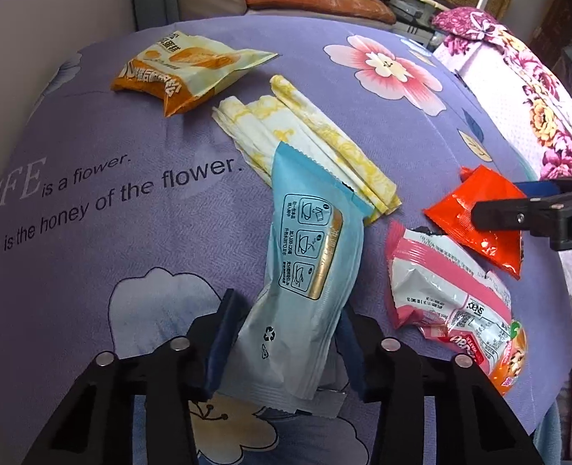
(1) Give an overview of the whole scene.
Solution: Several small packets in pale blue, yellow, orange and red and white lie on a purple surface decorated with flowers and printed words. Two dark gripper fingers are on either side of the pale blue packet in the middle, and another black tool tip comes in from the right. Pink floral fabric is visible in the upper right corner.
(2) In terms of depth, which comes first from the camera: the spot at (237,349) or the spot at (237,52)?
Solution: The spot at (237,349)
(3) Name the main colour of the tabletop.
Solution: Muted purple.
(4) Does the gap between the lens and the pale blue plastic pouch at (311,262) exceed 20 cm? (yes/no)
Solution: No
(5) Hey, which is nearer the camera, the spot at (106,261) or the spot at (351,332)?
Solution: The spot at (351,332)
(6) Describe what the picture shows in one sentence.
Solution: A black gripper reaches around a pale blue packet on a purple, flower-decorated table where several other colourful packets are lying.
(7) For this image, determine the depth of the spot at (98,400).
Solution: 4.6 cm
